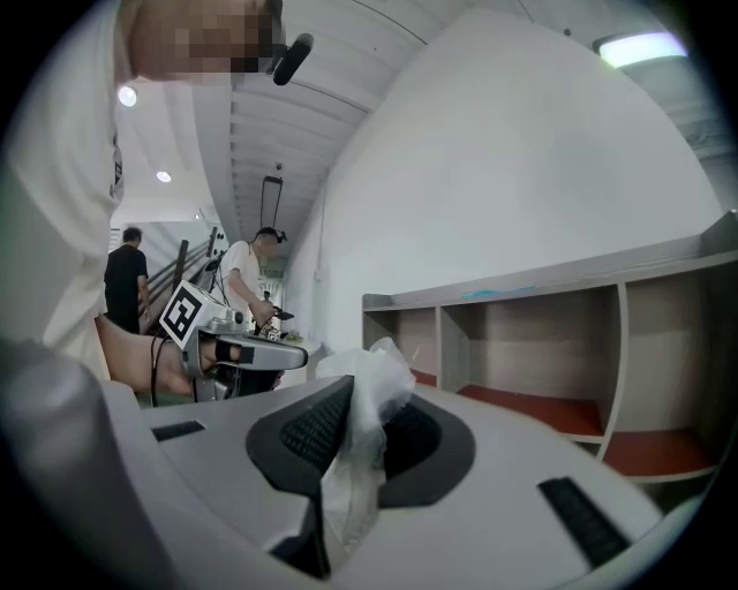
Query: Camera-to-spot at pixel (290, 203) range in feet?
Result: 7.4 feet
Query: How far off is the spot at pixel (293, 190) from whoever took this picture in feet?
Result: 6.5 feet
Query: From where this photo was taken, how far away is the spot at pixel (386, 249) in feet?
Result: 2.4 feet
